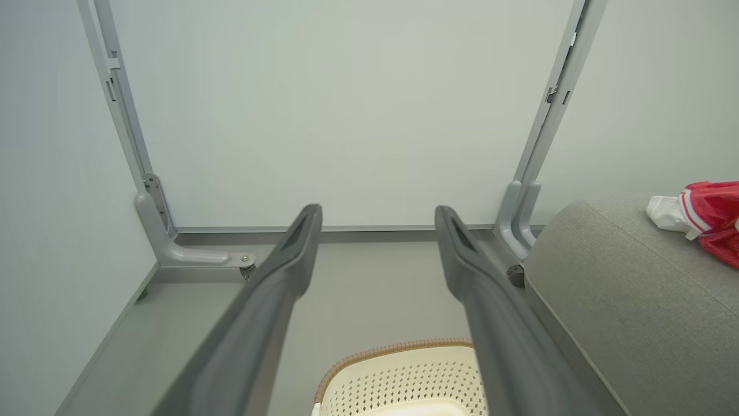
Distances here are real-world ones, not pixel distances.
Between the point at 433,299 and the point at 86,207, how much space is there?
2.339 feet

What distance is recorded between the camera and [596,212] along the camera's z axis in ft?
1.708

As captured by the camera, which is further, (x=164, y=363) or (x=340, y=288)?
(x=340, y=288)

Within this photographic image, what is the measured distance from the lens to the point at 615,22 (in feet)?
2.069

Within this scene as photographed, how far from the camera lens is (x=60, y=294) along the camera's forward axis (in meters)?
0.377

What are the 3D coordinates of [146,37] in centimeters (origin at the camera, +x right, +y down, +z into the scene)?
(-42.6, -31.4, 52.0)

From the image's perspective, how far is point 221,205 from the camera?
2.386ft

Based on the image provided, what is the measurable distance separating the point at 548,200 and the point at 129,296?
1.099 meters

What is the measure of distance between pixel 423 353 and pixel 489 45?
2.125 ft

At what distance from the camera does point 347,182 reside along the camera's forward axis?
74.7cm

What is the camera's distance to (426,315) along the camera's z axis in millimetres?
666

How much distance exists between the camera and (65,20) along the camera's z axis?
36.5 cm

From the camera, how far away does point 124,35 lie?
51.1cm

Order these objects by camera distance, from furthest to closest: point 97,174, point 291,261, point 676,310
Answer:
point 97,174, point 676,310, point 291,261

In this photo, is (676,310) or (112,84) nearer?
(676,310)

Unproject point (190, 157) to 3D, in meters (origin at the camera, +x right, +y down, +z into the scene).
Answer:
(-0.416, -0.100, 0.651)

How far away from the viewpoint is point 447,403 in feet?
1.627

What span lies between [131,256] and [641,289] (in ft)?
2.903

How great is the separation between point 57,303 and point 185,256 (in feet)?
0.873

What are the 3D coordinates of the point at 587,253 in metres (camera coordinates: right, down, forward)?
(0.397, 0.096, 0.499)

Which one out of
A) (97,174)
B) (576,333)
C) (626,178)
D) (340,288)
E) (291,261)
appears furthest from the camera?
(626,178)

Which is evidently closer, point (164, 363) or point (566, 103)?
point (164, 363)

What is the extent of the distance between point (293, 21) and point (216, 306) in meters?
0.638
